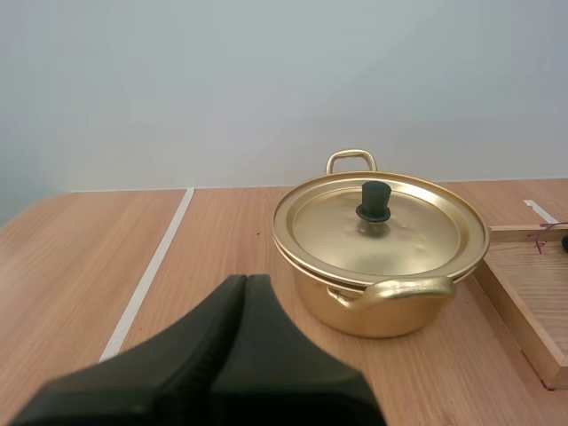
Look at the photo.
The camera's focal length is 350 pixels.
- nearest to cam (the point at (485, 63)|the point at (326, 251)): point at (326, 251)
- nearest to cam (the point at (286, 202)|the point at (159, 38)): point at (286, 202)
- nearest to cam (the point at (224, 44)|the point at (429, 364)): point at (429, 364)
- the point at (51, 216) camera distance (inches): 17.6
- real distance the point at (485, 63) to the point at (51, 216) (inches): 22.6
